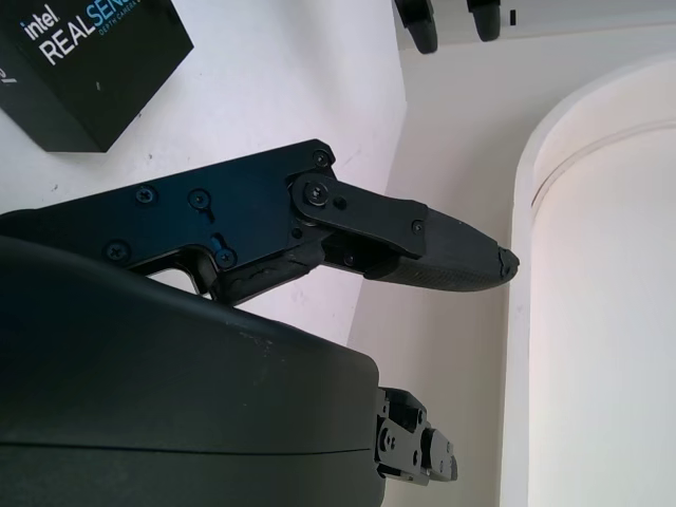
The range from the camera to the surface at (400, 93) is eighty-three centimetres.
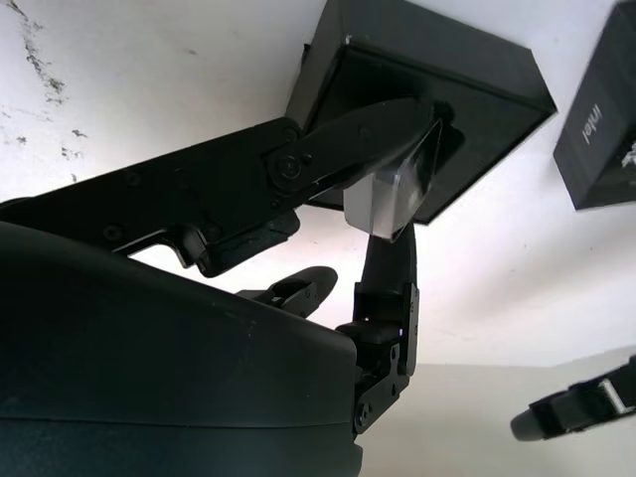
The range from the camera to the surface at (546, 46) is sixteen centimetres.
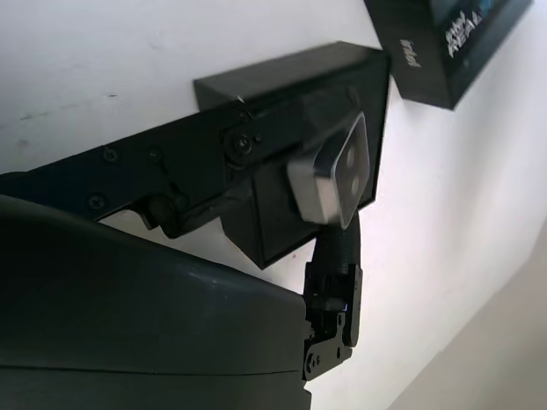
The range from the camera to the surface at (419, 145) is twenty-nine centimetres.
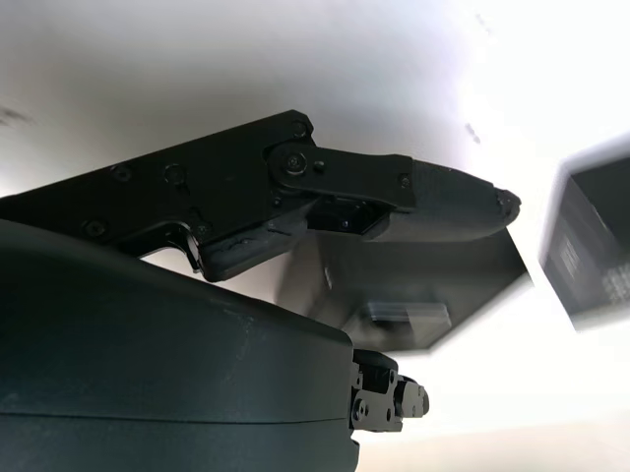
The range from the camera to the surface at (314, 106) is twelve centimetres.
